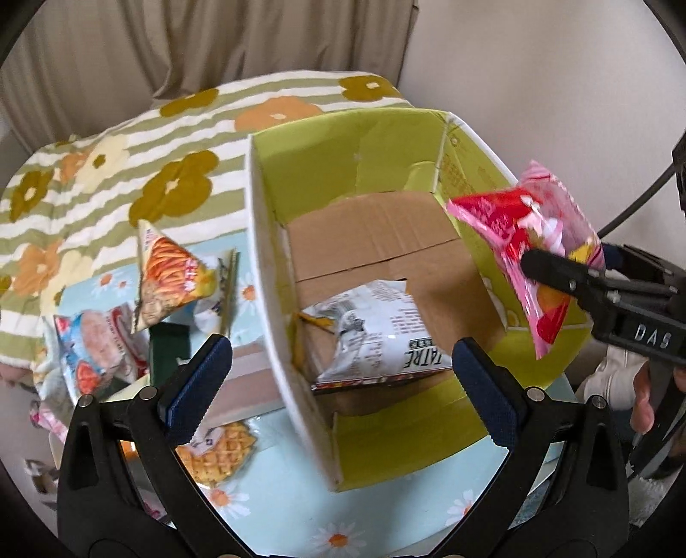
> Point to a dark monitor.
This photo doesn't show any dark monitor.
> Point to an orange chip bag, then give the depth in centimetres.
(172, 275), 21.1 cm
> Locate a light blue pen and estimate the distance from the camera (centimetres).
I'd need a view that shows the light blue pen, and this one doesn't.
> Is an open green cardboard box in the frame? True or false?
true
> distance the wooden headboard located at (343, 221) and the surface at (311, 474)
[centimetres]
No wooden headboard in view, so I can't say.
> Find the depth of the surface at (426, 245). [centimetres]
about 32.9 cm
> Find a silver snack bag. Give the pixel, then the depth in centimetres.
(377, 335), 17.8 cm
